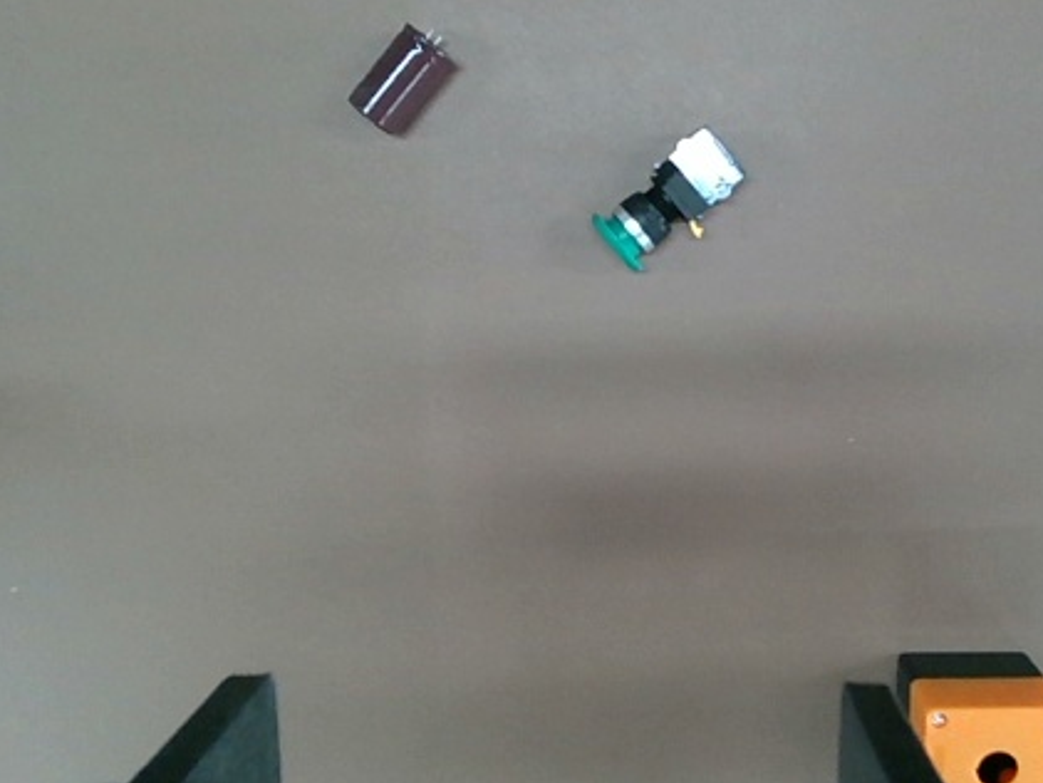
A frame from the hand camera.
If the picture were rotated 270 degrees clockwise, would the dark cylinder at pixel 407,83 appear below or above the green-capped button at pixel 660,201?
below

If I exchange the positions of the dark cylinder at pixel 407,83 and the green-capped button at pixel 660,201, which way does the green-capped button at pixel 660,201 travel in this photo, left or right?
left

